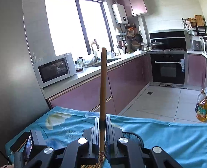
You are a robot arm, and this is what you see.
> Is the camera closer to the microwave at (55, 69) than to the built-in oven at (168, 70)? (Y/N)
Y.
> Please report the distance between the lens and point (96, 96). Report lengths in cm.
Approximately 115.5 cm.
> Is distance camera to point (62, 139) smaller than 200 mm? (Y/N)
N.
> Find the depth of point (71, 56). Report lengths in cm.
Approximately 112.2 cm.
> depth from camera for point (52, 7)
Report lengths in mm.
Approximately 1272 mm.
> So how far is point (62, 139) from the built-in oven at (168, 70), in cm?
Approximately 226.6 cm.
